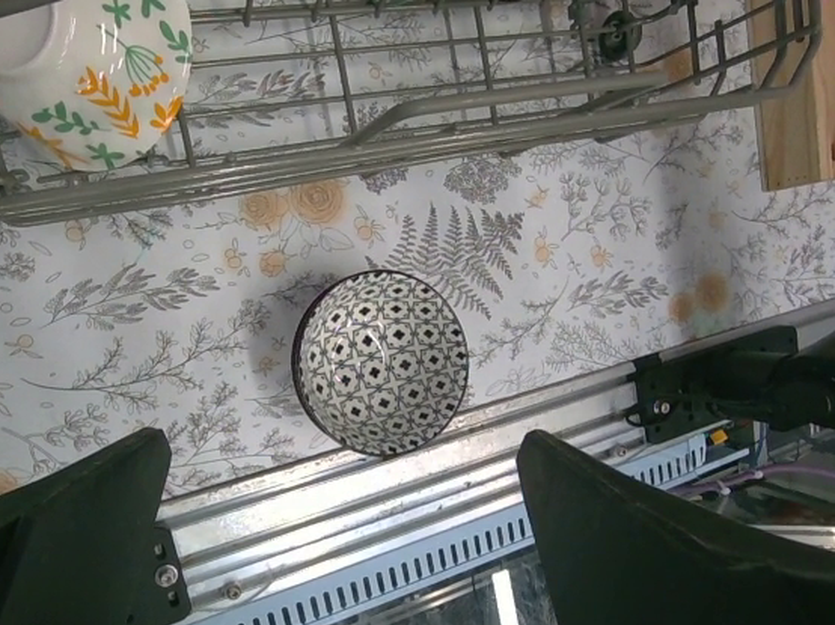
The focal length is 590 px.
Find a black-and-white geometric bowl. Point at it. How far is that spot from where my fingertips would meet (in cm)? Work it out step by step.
Where the fingertips would meet: at (341, 443), depth ≈ 14.9 cm
Black-and-white geometric bowl: at (380, 357), depth ≈ 36.0 cm
Forward = object depth − fingertip depth = 36.0 − 14.9 = 21.1 cm
Right of the fingertips ≈ 1.9 cm
Down from the fingertips ≈ -2.6 cm
Straight-line distance = √(forward² + right² + down²) = √(21.1² + 1.9² + (-2.6)²) = 21.3 cm
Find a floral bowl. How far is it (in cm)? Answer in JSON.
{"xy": [86, 74], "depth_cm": 25.9}
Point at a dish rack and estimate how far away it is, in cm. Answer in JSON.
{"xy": [324, 89], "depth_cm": 41.0}
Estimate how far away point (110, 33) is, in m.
0.256
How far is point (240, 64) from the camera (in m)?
0.388
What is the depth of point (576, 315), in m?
0.496
